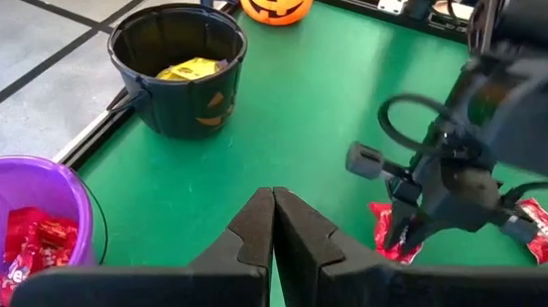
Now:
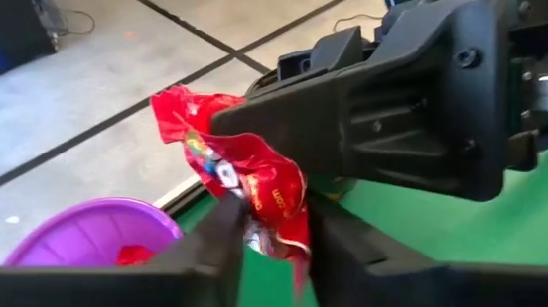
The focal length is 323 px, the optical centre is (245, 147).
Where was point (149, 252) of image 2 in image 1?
[44, 211]
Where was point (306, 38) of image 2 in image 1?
[172, 0]
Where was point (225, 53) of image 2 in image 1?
[88, 27]
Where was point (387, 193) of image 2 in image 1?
[261, 113]
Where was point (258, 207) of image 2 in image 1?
moved
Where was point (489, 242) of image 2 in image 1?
[341, 131]
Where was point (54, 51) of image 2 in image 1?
out of view
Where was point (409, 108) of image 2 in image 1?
moved
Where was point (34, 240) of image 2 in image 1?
out of view
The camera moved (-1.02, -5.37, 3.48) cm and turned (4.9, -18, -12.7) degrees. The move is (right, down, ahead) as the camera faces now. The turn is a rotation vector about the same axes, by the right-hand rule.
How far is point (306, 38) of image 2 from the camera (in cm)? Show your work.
Match in image 1: (172, 0)
Lens distortion: small
Corrected for the turn = (172, 0) rotated by (-4.9, 18, 12.7) degrees = (304, 32)
Parallax in y = 32 - 38 = -6 px, too small to triangulate
Depth: about 243.0 cm
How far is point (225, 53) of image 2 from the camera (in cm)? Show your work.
Match in image 1: (88, 27)
Lens distortion: small
Corrected for the turn = (88, 27) rotated by (-4.9, 18, 12.7) degrees = (225, 48)
Parallax in y = 48 - 53 = -5 px, too small to triangulate
Depth: about 231.9 cm
